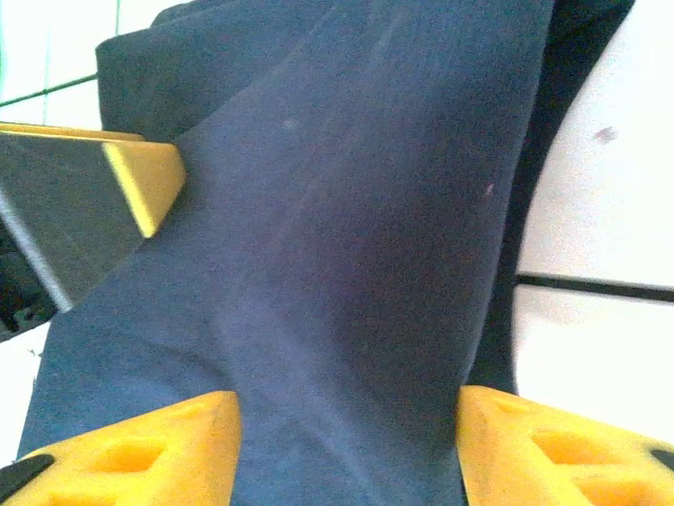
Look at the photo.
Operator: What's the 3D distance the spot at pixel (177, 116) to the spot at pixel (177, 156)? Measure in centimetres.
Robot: about 3 cm
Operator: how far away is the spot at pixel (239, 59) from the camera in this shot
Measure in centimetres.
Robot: about 16 cm
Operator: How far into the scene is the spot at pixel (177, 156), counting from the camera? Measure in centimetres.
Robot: about 17 cm
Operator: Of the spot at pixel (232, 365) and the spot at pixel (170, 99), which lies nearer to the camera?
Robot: the spot at pixel (232, 365)
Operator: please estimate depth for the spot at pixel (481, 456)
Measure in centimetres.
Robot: about 8 cm
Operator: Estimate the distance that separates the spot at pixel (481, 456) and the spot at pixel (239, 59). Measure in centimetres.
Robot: about 16 cm
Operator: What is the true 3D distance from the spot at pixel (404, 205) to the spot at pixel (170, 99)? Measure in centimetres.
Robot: about 13 cm
